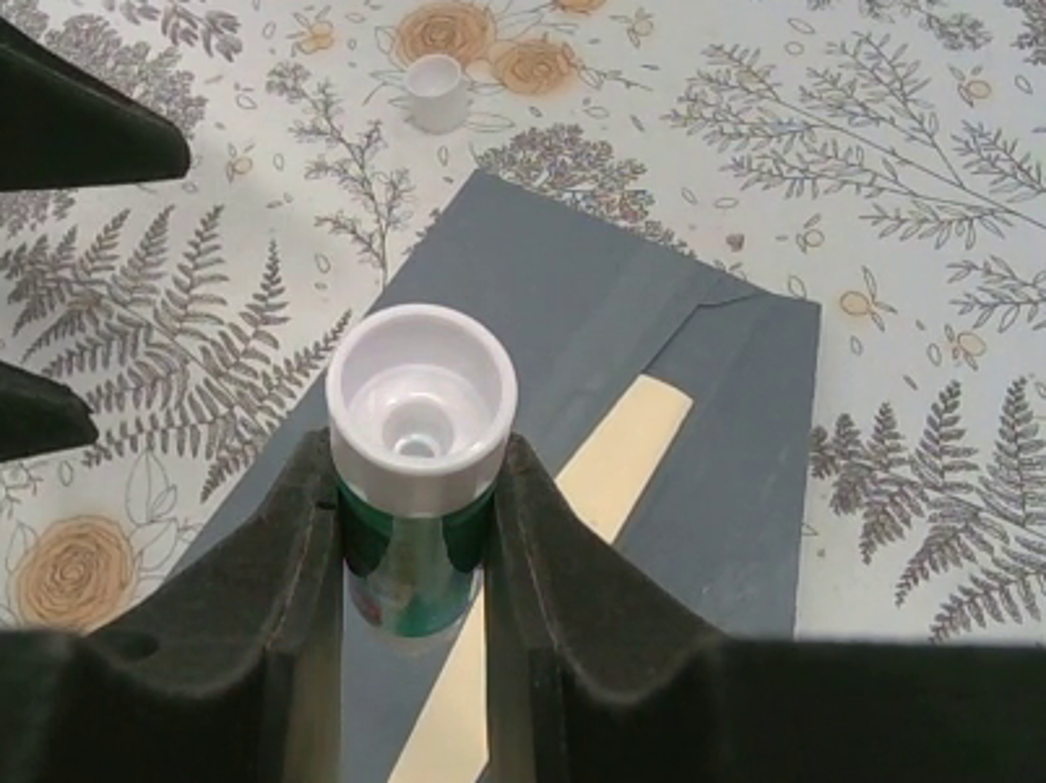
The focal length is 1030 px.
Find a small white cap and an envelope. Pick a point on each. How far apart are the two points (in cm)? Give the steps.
Small white cap: pixel (422, 386), depth ≈ 10.8 cm
Envelope: pixel (597, 308), depth ≈ 32.5 cm
Gap across the image ≈ 5.5 cm
Depth gap = 32.5 − 10.8 = 21.7 cm
Straight-line distance = √(gap across the image² + depth gap²) = √(5.5² + 21.7²) = 22.4 cm
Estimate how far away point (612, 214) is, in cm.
34.3
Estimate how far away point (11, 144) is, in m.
0.250
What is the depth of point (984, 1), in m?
0.361
